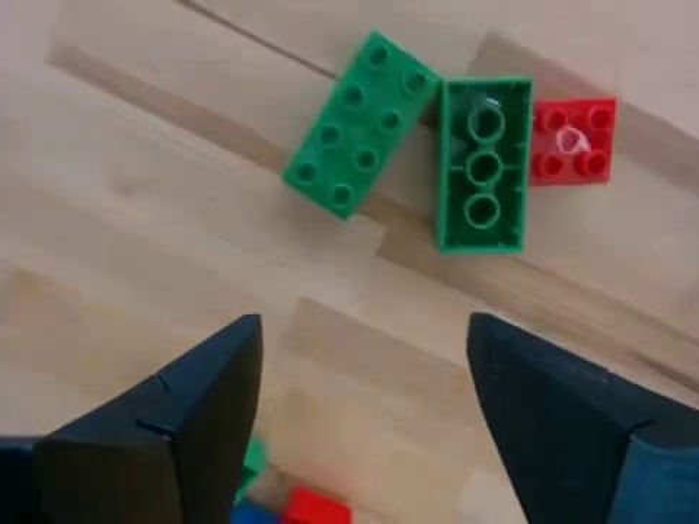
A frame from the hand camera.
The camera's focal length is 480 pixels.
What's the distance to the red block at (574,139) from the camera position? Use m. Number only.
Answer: 0.171
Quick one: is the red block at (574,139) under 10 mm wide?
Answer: No
